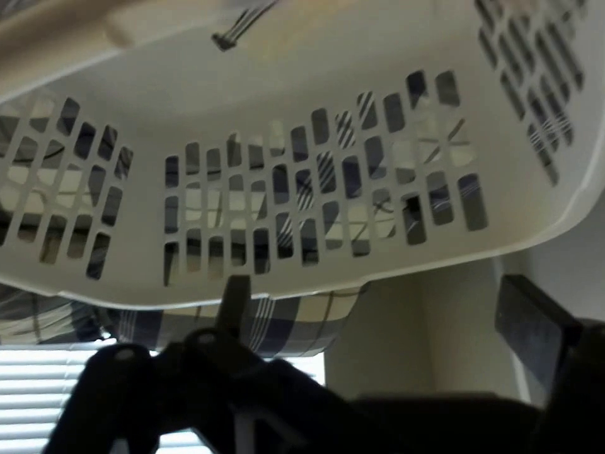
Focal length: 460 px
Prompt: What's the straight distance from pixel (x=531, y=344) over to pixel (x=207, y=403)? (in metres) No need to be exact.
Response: ~0.10 m.

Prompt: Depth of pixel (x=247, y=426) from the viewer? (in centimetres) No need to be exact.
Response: ~9 cm.

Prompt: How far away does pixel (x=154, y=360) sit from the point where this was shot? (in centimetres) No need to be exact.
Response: ~11 cm.

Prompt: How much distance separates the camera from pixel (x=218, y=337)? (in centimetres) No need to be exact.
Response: ~11 cm.

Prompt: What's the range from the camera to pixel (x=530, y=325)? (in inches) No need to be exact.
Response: ~6 in.

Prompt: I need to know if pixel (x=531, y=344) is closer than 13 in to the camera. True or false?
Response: True.

